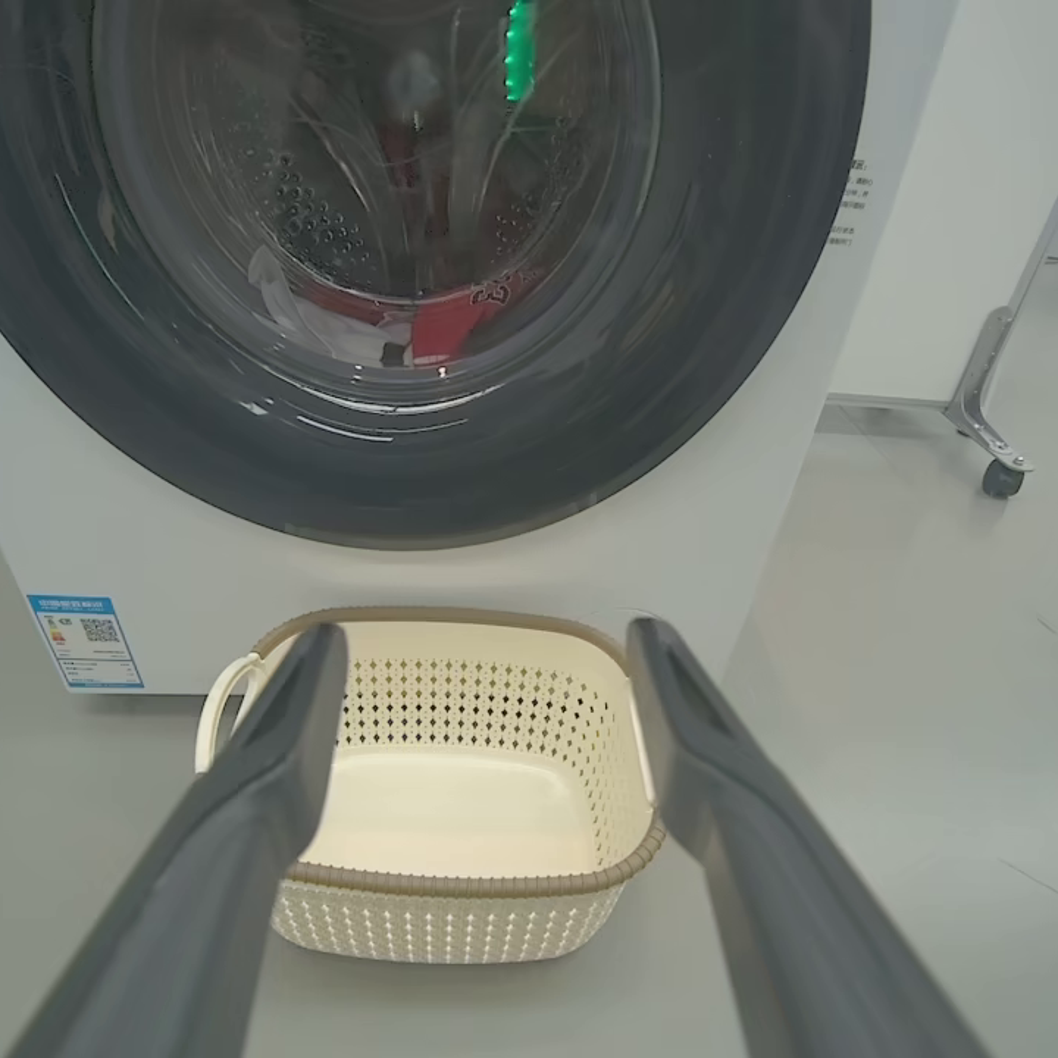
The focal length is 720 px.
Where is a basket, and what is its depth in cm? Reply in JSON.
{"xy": [490, 832], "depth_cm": 56.6}
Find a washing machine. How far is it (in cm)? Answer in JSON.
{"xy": [378, 274], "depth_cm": 48.5}
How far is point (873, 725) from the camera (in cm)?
68.9
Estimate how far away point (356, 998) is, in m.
0.469
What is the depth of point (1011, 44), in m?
0.831
